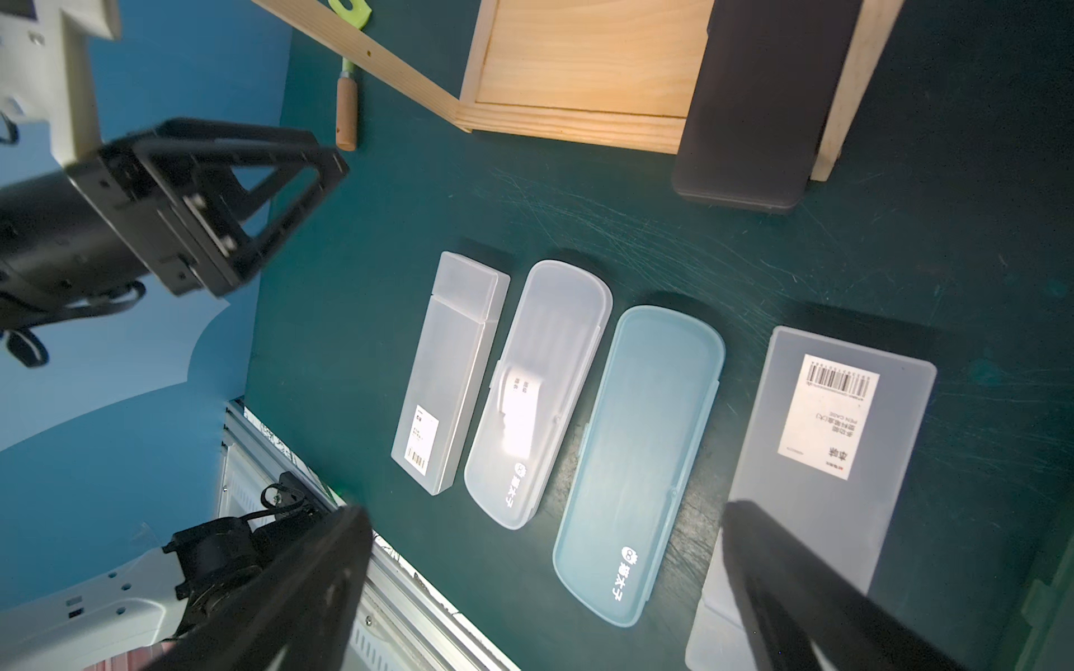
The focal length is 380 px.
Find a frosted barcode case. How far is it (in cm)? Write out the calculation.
Pixel: (467, 297)
Endpoints: (418, 482), (476, 262)
Apparent size = sqrt((476 - 418)^2 + (482 - 262)^2) = 228 px
Actual size: about 21.5 cm
Distance from the camera = focal length * actual size / apparent size = 380 * 21.5 / 228 = 35.8 cm
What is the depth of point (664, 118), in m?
0.262
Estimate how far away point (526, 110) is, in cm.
31.6
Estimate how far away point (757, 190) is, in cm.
20.9
